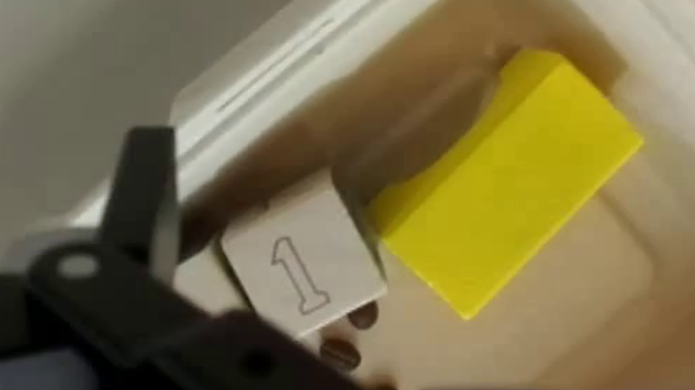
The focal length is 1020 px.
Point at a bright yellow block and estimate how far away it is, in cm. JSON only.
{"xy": [474, 213], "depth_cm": 23.7}
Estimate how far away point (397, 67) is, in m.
0.265
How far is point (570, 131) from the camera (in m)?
0.236
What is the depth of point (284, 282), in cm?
24.2
